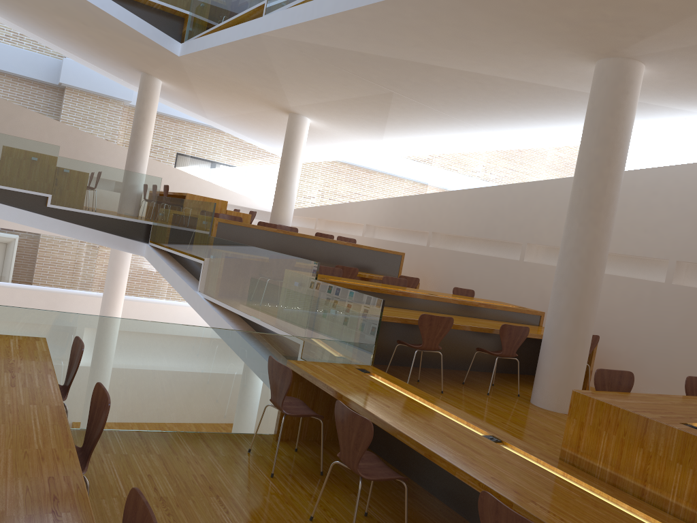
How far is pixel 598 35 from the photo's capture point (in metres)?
5.06

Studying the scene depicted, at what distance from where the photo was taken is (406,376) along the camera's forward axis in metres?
5.89

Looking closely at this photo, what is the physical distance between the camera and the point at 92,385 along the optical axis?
4.02 meters

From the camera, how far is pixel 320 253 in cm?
900

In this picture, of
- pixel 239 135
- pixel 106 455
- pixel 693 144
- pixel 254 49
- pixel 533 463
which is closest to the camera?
pixel 533 463

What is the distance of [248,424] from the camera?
452 centimetres

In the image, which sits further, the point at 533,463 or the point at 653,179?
the point at 653,179

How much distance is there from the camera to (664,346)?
21.7 ft

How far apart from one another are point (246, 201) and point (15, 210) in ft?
22.7

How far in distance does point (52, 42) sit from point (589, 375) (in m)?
12.8

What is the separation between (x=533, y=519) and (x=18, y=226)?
13.5 metres

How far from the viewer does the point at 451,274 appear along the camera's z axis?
9.84 m

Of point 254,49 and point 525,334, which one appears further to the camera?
point 254,49

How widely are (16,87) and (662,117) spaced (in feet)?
41.3

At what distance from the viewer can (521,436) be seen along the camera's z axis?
4.46m

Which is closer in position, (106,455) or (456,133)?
(106,455)

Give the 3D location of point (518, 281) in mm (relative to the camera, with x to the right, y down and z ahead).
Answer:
(2415, 286, 8584)

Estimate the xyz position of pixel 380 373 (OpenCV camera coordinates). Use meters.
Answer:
(0.24, 0.86, 4.64)

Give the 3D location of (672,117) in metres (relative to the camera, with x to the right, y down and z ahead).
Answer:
(3.67, -1.63, 6.84)

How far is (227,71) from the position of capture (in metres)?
10.1

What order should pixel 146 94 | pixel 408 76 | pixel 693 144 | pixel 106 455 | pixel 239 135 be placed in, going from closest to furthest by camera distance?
pixel 106 455 < pixel 693 144 < pixel 408 76 < pixel 146 94 < pixel 239 135

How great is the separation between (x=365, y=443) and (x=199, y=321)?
512 inches

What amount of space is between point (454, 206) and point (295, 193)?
3306mm
